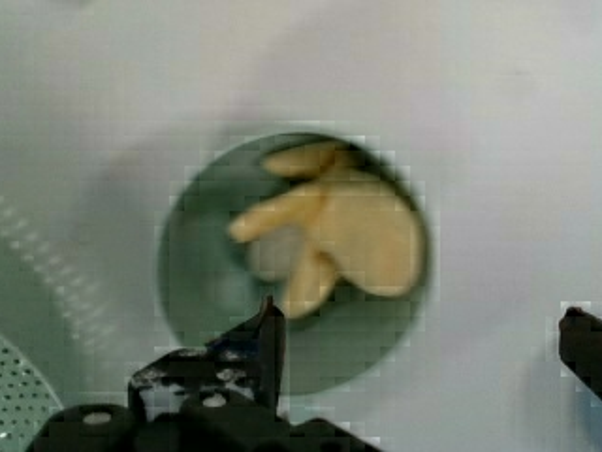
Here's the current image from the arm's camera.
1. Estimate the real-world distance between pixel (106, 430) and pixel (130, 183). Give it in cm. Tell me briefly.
A string stretched from pixel (106, 430) to pixel (130, 183) would measure 28.3 centimeters.
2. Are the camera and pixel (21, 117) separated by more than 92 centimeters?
Nope
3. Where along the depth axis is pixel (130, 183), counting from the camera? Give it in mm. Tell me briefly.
In this image, the depth of pixel (130, 183) is roughly 359 millimeters.
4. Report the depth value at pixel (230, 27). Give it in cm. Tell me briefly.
The z-distance from the camera to pixel (230, 27) is 35.8 centimeters.
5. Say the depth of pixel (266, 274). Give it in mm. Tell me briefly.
In this image, the depth of pixel (266, 274) is roughly 335 millimeters.
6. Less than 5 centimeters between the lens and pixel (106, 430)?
Nope
